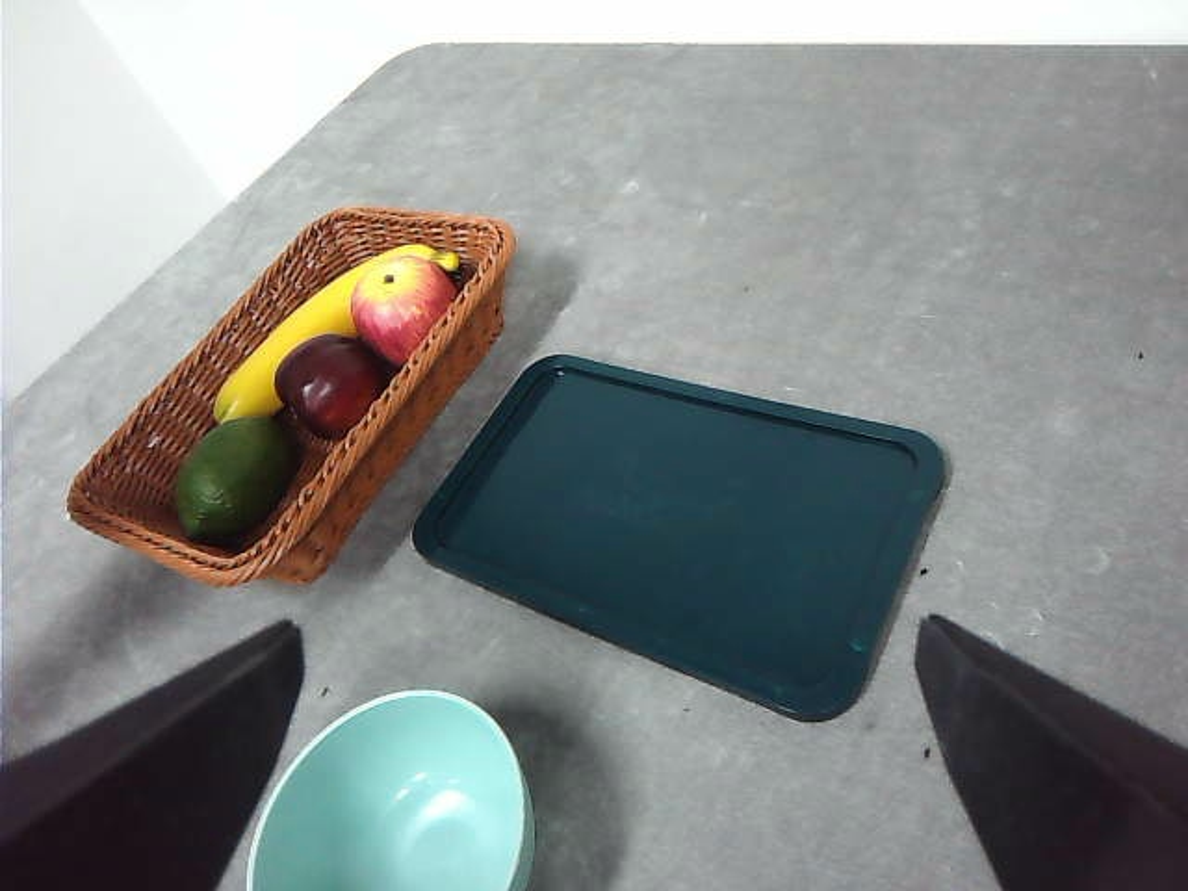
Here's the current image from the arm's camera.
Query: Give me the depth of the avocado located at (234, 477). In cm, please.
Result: 49.7 centimeters
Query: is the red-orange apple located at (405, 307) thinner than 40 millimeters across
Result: No
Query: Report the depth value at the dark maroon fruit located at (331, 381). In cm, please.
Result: 51.6 centimeters
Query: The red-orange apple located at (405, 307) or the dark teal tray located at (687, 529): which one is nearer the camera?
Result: The dark teal tray
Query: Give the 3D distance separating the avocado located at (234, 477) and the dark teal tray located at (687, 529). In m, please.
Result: 0.269 meters
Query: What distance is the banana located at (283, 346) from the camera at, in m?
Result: 0.570 meters
